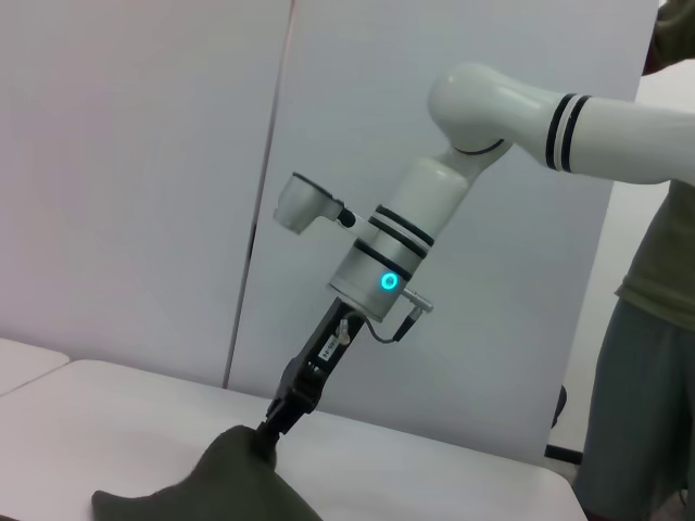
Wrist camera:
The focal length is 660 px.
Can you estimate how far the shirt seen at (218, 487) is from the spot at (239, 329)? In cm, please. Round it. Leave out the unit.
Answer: 31
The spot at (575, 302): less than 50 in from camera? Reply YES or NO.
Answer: YES
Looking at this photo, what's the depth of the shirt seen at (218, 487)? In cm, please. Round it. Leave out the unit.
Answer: 50
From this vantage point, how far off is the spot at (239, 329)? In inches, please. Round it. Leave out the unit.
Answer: 31
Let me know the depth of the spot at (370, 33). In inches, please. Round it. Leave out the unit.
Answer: 29
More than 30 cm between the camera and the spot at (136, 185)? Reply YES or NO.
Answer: YES
